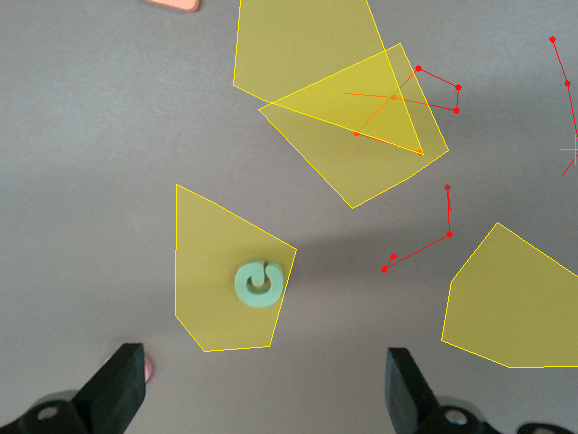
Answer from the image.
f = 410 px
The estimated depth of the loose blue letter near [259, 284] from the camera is 26.8 cm.
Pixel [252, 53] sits 23.9 cm from the camera.
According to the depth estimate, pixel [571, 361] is 28.7 cm from the camera.
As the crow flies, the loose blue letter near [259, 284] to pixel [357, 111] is 12.5 cm.
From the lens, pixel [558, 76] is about 24.0 cm away.
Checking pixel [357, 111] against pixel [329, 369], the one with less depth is pixel [357, 111].
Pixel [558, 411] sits 29.7 cm from the camera.
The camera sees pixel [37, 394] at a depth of 30.0 cm.
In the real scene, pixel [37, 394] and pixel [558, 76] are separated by 40.8 cm, point to point.
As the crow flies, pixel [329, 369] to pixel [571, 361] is 17.0 cm.
